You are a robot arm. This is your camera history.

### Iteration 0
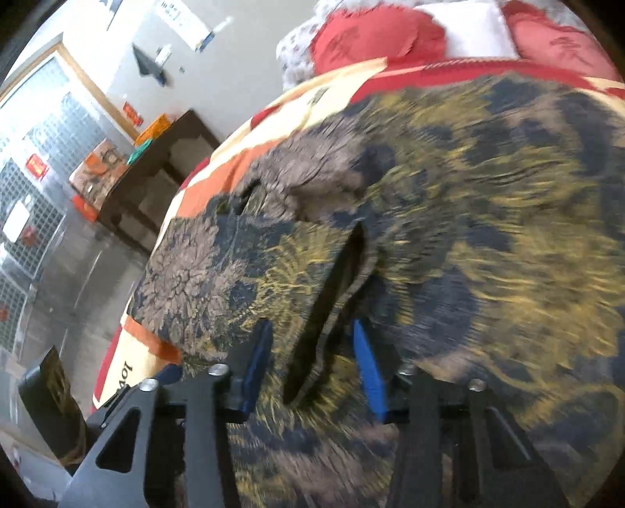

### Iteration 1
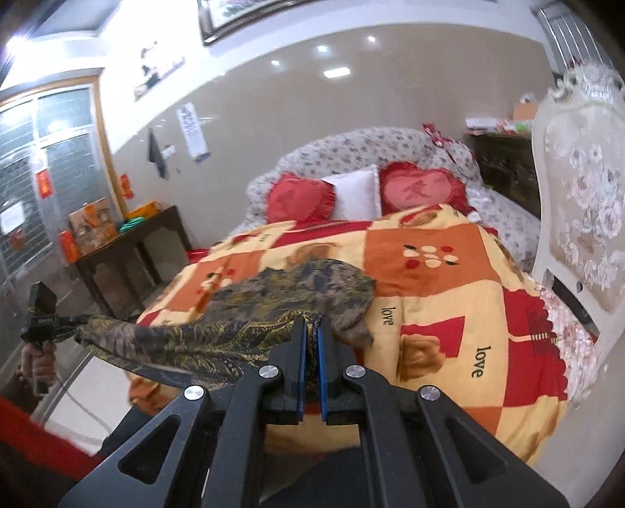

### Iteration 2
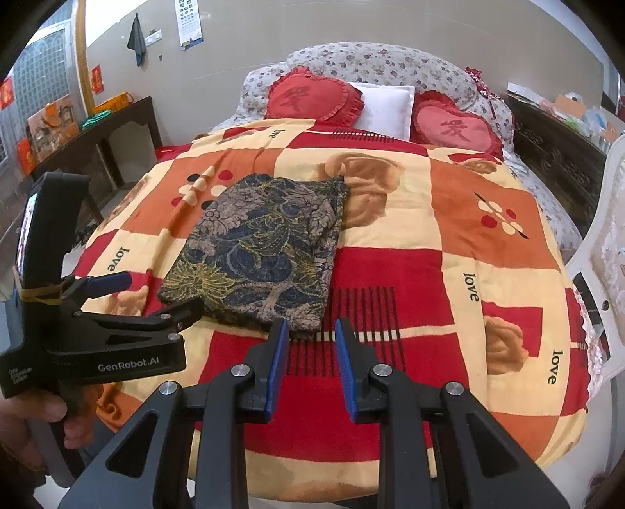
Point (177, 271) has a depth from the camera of 11.6 in.
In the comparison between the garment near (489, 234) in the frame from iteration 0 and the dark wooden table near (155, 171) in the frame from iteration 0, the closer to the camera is the garment.
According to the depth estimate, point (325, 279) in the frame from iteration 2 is 11.3 in from the camera.
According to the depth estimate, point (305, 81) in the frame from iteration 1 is 50.0 in from the camera.
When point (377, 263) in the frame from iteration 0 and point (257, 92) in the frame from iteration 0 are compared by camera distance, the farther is point (257, 92) in the frame from iteration 0.
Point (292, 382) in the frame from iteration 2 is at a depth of 8.6 in.
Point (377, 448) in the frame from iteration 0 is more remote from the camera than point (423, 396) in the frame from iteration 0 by 1.0 in.
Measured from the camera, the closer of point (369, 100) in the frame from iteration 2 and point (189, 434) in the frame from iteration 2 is point (189, 434) in the frame from iteration 2.
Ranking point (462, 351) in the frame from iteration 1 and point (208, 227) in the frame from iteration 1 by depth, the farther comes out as point (208, 227) in the frame from iteration 1.
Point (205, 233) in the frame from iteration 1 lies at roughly 80.4 in from the camera.
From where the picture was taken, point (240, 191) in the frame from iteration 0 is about 9.1 in away.
